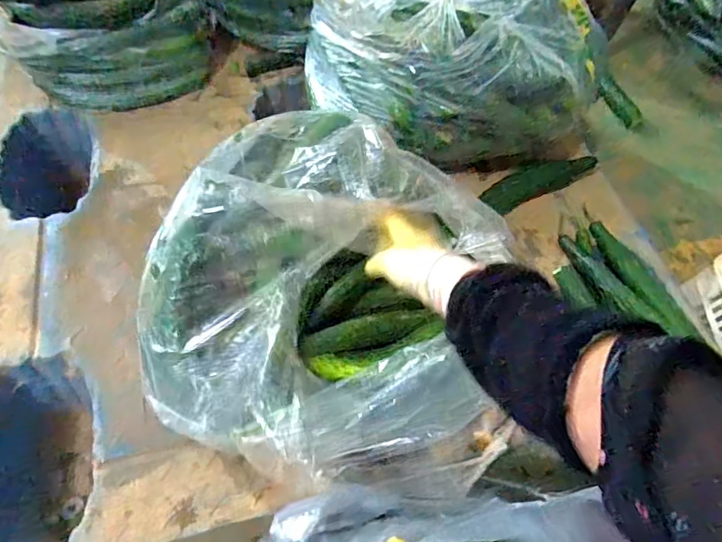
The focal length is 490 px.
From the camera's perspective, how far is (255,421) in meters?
0.476

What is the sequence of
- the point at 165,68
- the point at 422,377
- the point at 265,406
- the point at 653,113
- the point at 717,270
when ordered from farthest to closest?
1. the point at 653,113
2. the point at 165,68
3. the point at 717,270
4. the point at 422,377
5. the point at 265,406

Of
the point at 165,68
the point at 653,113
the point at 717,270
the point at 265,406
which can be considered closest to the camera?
the point at 265,406

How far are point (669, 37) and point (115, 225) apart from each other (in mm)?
1433

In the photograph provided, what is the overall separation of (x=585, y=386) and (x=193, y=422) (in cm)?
38.9

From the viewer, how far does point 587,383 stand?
0.303 m

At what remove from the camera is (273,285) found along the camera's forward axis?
530mm

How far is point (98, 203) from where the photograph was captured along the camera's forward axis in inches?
29.89

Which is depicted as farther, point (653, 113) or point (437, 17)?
point (653, 113)

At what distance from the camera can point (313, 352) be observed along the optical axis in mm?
561

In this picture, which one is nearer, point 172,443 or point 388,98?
point 172,443

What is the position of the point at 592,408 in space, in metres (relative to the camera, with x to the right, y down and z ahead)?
(0.141, 0.083, 0.297)

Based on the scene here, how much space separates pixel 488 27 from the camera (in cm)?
69.8

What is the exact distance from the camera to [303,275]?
0.543 m

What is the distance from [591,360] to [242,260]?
1.192 feet

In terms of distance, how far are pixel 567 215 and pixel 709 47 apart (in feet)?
2.885

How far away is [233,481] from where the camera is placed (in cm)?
56.1

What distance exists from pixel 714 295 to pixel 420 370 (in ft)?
1.783

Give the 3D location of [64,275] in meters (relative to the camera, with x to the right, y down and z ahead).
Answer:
(-0.416, 0.007, 0.687)

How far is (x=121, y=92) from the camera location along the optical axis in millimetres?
851

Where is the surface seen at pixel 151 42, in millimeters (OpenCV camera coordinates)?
(-355, -388, 830)

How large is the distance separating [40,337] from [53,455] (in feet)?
0.531

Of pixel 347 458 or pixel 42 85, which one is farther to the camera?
pixel 42 85
